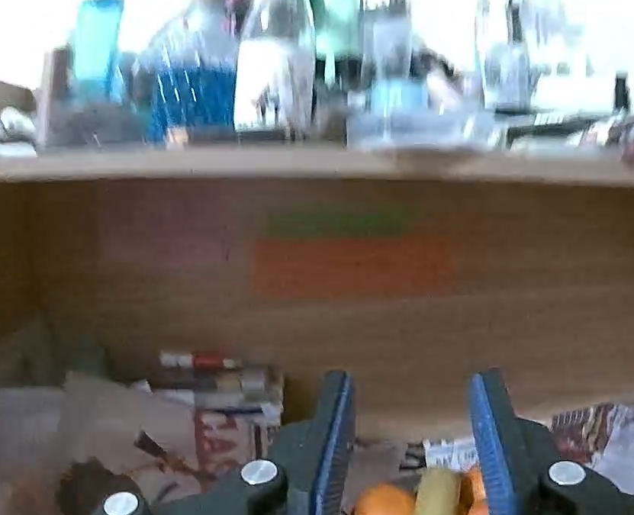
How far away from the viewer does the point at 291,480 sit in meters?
0.080

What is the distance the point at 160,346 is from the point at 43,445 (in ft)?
0.588

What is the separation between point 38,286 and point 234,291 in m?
0.237

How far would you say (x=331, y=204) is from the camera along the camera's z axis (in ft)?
1.551

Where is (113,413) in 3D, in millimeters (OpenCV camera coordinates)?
(-178, 127, 356)

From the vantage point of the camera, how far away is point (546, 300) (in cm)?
49.6

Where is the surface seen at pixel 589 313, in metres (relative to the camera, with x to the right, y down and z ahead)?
(0.329, 0.069, 0.500)

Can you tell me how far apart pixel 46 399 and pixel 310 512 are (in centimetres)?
39.1

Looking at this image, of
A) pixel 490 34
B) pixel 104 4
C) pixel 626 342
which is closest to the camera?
pixel 104 4

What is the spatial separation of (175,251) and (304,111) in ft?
0.820

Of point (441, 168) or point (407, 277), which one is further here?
point (407, 277)

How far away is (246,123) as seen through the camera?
0.280 meters

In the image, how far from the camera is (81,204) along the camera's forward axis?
46.1cm

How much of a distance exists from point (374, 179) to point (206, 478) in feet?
1.081

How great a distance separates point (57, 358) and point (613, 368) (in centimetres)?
69.0

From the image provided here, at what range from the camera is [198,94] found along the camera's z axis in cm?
28.4

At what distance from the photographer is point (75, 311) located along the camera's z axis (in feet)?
1.570

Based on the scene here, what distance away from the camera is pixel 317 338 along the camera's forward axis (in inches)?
19.50

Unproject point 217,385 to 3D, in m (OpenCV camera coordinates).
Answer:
(-0.100, 0.123, 0.442)

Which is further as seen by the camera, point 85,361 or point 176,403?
point 85,361

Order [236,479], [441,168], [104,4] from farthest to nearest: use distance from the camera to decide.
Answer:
[104,4]
[441,168]
[236,479]

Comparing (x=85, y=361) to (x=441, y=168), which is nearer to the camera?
(x=441, y=168)

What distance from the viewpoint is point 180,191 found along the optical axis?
1.525 feet
